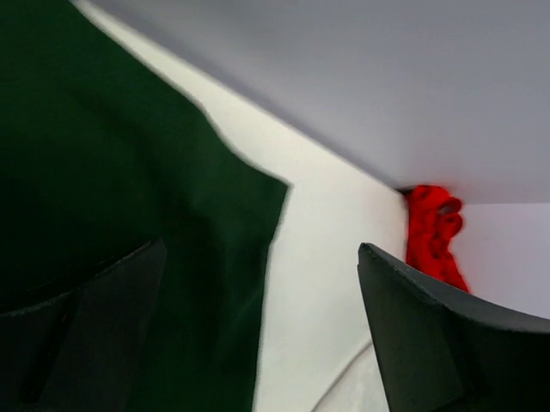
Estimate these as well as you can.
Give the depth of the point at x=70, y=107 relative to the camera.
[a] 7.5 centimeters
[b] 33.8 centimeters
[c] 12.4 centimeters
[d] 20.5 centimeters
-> [c] 12.4 centimeters
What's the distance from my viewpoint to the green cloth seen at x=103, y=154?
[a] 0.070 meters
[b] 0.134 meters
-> [b] 0.134 meters
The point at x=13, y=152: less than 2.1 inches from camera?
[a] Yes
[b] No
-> [b] No
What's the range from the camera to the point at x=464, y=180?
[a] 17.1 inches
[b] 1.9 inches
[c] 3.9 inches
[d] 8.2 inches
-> [a] 17.1 inches
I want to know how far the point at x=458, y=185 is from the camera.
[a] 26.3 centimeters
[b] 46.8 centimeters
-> [b] 46.8 centimeters
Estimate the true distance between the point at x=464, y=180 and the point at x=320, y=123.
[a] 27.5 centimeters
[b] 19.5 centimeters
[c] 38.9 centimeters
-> [a] 27.5 centimeters
